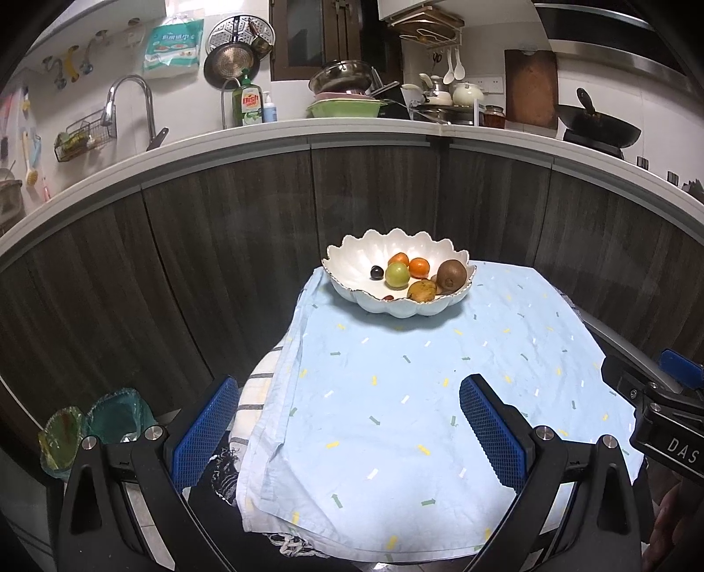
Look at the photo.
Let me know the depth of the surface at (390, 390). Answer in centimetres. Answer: 32.8 centimetres
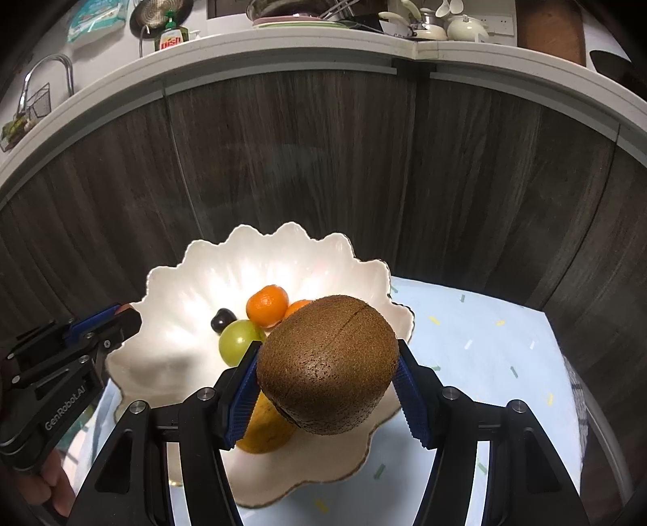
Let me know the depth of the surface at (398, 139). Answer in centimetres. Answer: 43.4 centimetres
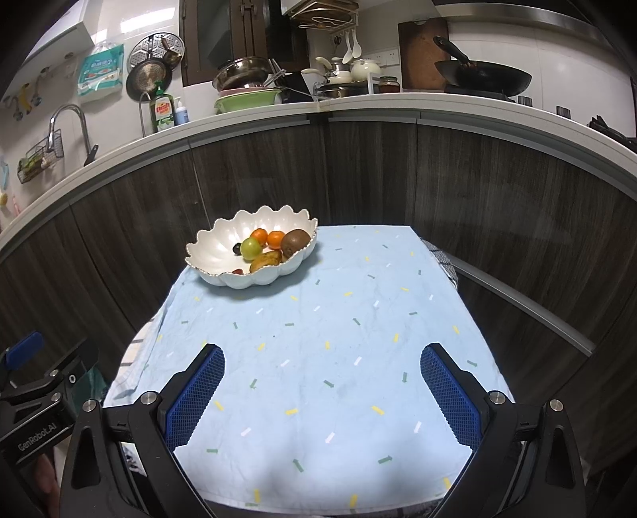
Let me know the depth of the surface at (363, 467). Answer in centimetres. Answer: 18.9 centimetres
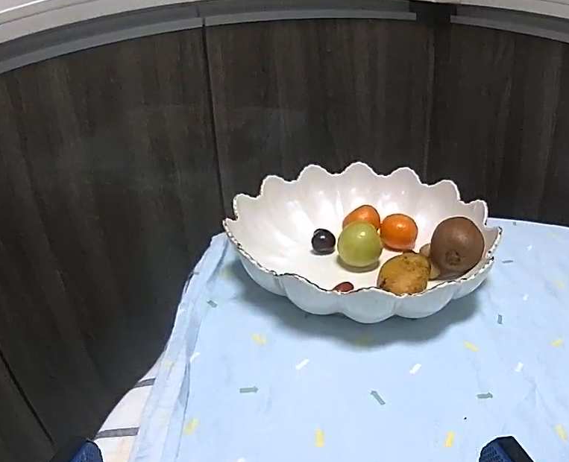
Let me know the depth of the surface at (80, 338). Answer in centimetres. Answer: 64.0 centimetres
